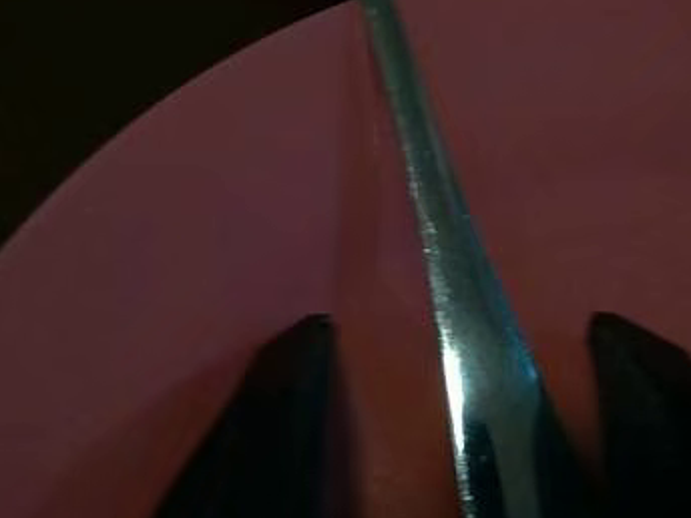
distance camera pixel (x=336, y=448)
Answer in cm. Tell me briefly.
Close to 10.2 cm.
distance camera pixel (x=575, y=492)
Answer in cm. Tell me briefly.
Close to 9.3 cm.
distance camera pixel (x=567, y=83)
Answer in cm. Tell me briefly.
Close to 11.0 cm.
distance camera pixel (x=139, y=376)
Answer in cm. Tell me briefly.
Close to 10.2 cm.
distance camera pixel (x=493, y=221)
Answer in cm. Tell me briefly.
Close to 11.0 cm.
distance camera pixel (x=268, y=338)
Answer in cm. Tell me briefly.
Close to 10.6 cm.
